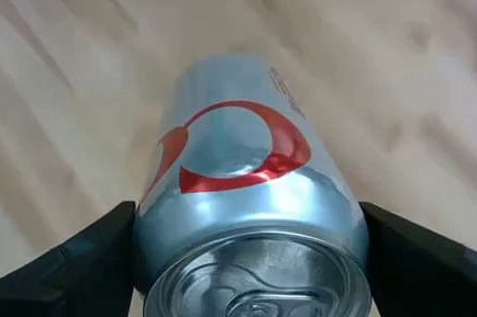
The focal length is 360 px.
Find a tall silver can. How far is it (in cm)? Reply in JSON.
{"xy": [252, 230], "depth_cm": 7.9}
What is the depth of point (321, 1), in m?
0.315
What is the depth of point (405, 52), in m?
0.293
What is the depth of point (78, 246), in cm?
7.5
